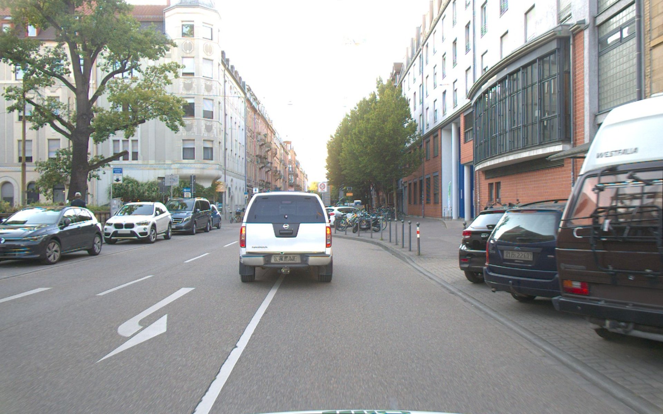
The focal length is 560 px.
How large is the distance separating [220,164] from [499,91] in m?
32.8

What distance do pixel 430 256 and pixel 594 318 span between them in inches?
401

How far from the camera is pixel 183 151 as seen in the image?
50.9m

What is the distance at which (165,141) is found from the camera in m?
51.3

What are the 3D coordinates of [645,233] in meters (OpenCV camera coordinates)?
(2.83, 0.26, 5.10)

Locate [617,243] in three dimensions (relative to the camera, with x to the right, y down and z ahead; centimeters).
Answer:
(269, 36, 536)

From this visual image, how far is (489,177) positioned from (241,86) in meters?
48.8

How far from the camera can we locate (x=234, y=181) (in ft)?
215

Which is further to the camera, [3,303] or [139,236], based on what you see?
[139,236]

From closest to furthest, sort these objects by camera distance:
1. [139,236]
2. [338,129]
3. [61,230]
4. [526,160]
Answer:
[61,230]
[139,236]
[526,160]
[338,129]

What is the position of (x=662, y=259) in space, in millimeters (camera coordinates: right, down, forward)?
(2937, 485, 5037)

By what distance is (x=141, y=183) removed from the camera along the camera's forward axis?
5075 cm

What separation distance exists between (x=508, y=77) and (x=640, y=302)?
21.4 meters

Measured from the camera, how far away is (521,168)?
86.5ft

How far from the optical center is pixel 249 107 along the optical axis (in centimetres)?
7784

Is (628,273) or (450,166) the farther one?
(450,166)

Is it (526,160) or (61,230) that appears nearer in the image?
(61,230)

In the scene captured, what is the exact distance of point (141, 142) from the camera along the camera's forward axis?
168 feet

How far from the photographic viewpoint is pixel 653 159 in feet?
17.8

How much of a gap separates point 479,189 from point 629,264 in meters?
28.6

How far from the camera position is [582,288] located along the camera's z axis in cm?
575

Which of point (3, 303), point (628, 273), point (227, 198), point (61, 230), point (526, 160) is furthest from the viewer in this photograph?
point (227, 198)

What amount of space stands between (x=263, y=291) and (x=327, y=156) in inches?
2385
